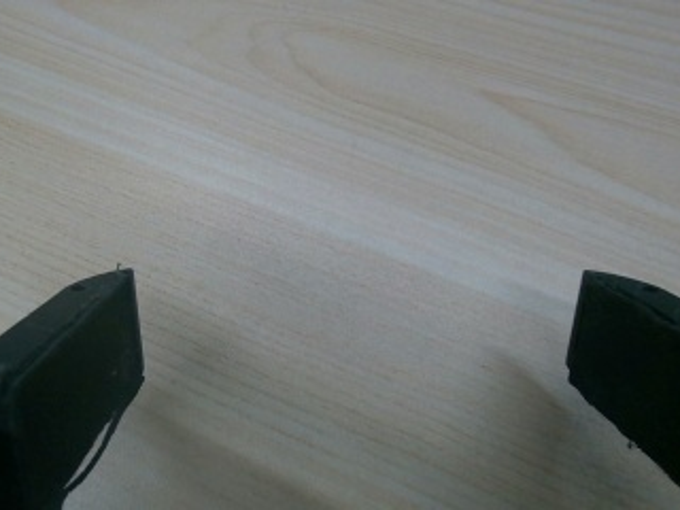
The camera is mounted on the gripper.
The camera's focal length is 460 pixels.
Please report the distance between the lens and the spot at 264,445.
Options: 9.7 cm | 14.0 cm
9.7 cm

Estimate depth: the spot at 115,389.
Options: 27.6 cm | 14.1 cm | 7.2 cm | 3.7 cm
7.2 cm

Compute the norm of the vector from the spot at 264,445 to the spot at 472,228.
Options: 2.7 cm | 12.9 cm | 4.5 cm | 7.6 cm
7.6 cm

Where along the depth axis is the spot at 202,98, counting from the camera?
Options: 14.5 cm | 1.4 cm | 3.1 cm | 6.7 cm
14.5 cm

